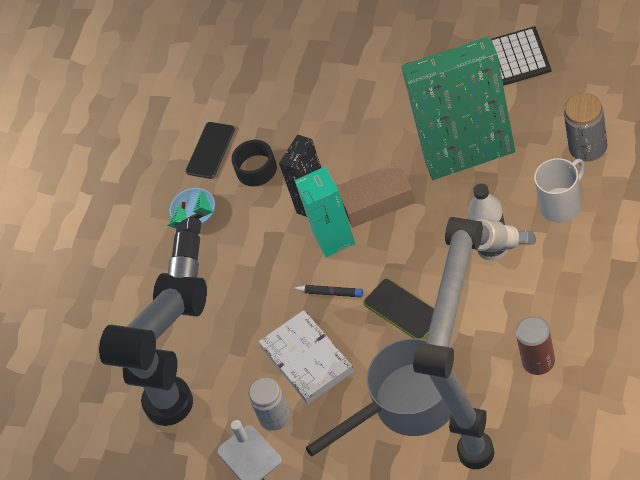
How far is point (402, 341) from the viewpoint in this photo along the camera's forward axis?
3830 mm

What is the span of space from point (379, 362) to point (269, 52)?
92.4 centimetres

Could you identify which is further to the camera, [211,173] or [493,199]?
[211,173]

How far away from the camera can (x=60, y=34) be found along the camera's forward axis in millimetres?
4586

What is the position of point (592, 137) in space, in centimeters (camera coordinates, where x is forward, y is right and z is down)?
(402.3, 56.5, -21.2)

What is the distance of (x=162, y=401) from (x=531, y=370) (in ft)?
2.422

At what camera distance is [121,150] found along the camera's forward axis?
435.5 centimetres

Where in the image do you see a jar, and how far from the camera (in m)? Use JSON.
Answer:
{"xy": [269, 404], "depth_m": 3.794}

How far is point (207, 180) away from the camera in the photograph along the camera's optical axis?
4.262 m

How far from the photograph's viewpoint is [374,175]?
162.07 inches

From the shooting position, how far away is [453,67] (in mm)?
3874

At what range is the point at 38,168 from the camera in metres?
4.372

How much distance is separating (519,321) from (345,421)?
1.428 feet

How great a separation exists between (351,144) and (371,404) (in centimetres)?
71.4

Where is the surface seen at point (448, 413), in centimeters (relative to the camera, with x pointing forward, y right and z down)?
(380.0, 25.2, 34.0)

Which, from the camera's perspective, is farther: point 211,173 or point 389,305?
point 211,173

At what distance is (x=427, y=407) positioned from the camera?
383.8 centimetres
